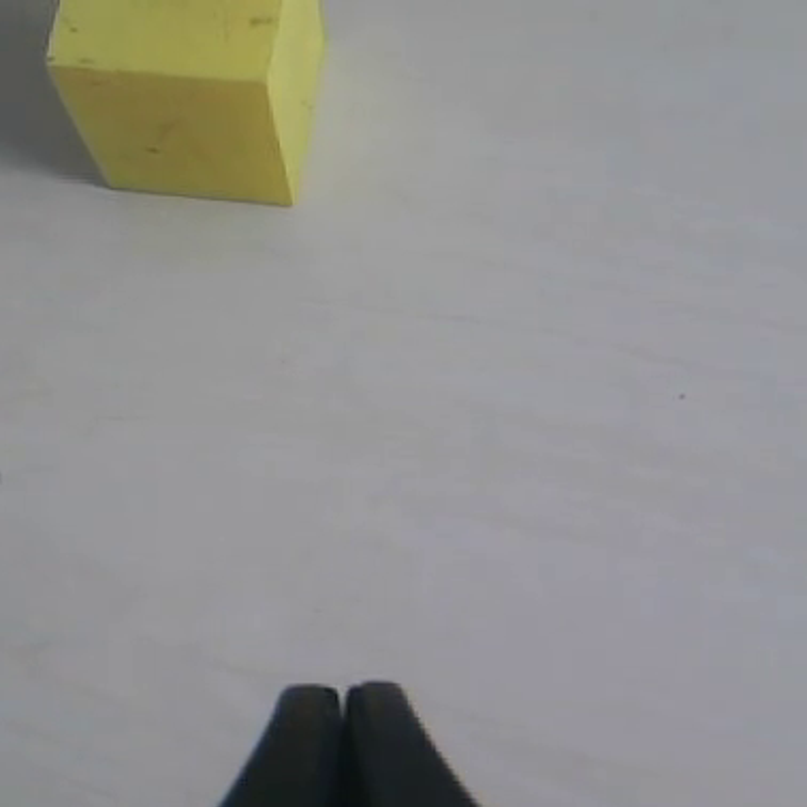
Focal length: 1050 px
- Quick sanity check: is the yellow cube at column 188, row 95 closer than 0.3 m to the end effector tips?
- yes
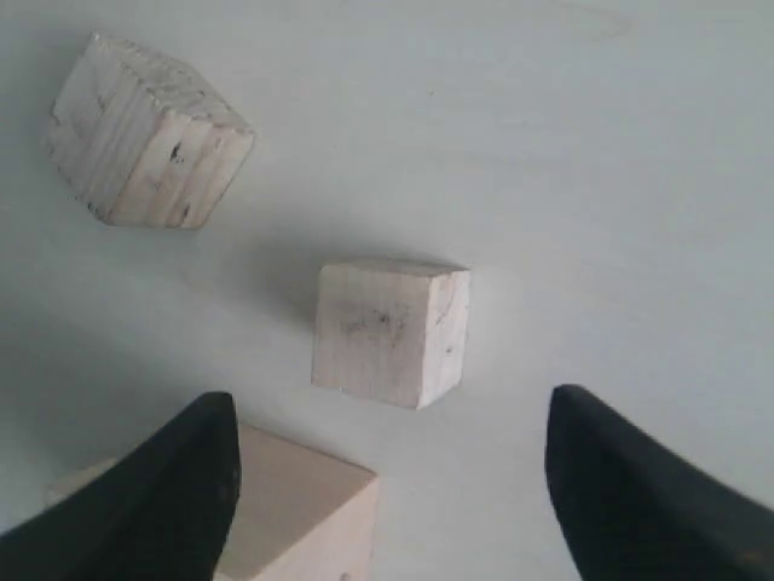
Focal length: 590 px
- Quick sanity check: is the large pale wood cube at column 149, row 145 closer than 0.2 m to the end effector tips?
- yes
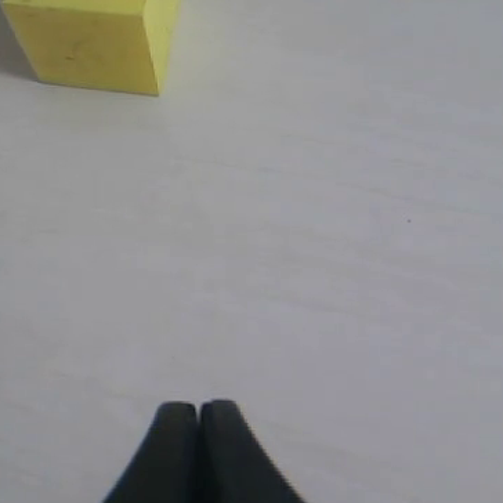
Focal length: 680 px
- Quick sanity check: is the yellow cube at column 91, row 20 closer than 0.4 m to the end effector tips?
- yes
